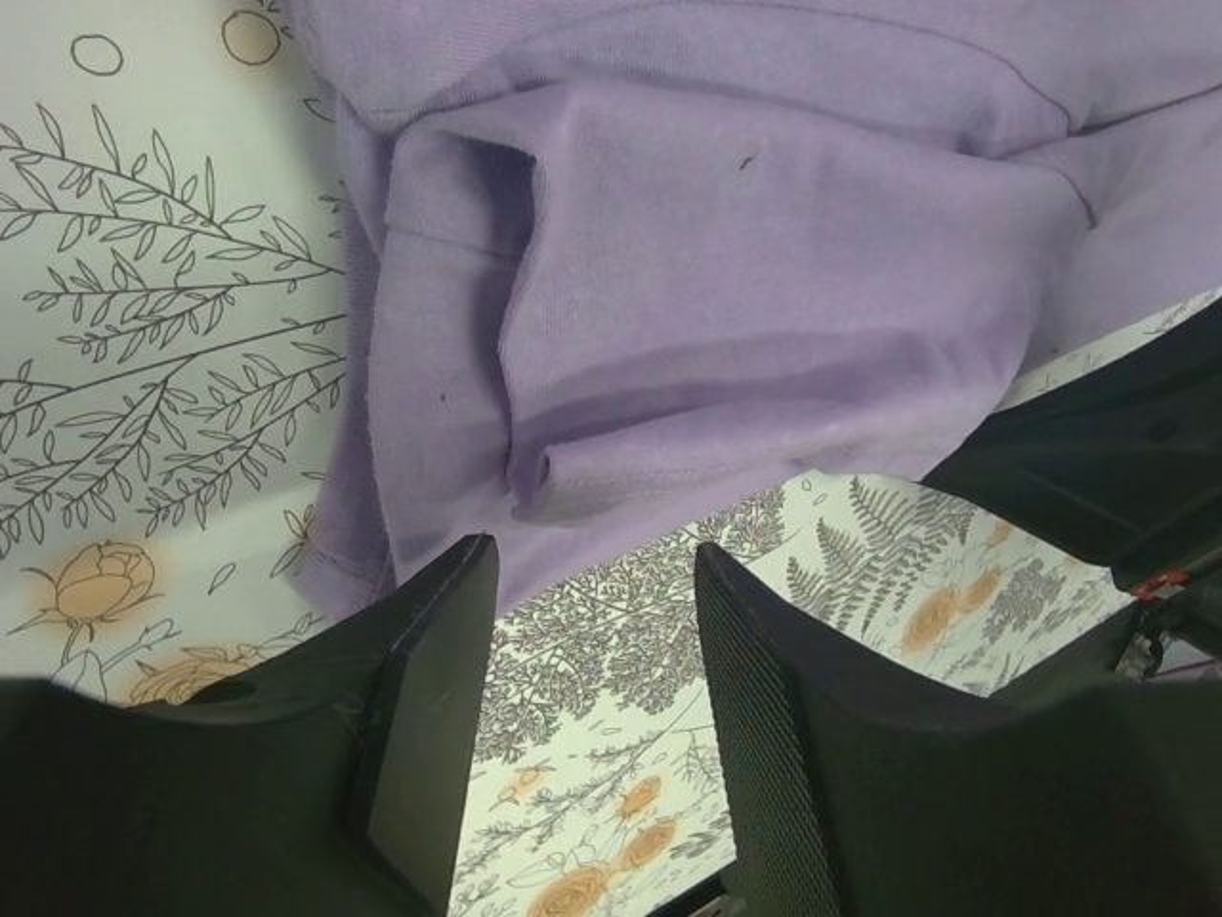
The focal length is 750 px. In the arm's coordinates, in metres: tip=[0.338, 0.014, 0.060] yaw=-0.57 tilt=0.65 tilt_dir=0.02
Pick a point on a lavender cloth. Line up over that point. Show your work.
Lavender cloth: pixel (684, 256)
Where the gripper would land: (534, 501)
Offset right in the image ≈ 0.042 m
Offset up in the image ≈ 0.047 m
Image right, in the arm's axes = (cos(yaw), sin(yaw)) = (cos(-0.57), sin(-0.57)) = (0.842, -0.540)
Image up, in the arm's axes = (-sin(yaw), cos(yaw)) = (0.540, 0.842)
Move = offset right × image right + offset up × image up = 0.042 × (0.842, -0.540) + 0.047 × (0.540, 0.842) = (0.061, 0.017) m
Goal = tip + move = (0.338, 0.014) + (0.061, 0.017) = (0.399, 0.031) m
Distance to move = √(0.061² + 0.017²) = 0.063 m
Already lined up (within 0.02 m)? 0.063 ≥ 0.02, so no
